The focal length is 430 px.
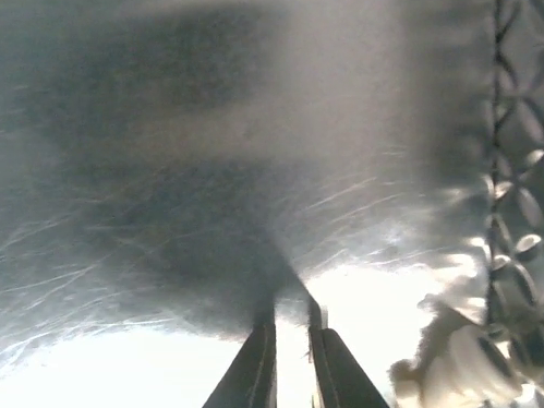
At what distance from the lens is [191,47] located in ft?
0.251

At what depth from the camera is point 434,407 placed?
0.097 m

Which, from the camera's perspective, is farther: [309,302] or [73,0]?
[309,302]

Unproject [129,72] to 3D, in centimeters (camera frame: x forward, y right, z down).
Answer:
(7.6, -2.6, -2.3)

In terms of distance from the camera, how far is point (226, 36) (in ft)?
0.252

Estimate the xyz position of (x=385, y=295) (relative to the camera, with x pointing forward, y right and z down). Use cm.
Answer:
(9.4, 2.5, 2.0)

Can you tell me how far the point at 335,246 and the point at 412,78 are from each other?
3.8cm

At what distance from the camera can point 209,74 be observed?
7.8cm

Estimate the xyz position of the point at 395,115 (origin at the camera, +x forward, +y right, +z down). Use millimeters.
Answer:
(85, 25, -18)

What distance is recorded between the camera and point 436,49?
0.083 meters

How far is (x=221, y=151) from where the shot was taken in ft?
0.270

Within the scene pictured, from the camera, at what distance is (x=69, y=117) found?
0.077 metres

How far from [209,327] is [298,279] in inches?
0.86

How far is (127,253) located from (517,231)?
3.12 inches

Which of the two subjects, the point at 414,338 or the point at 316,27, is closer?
the point at 316,27

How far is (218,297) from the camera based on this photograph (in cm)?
9.1

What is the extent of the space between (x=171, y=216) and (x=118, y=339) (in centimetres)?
3.0

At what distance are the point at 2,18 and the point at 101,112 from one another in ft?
0.070

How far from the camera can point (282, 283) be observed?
0.092 metres

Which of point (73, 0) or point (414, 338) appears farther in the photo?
point (414, 338)

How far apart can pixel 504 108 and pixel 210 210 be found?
62mm
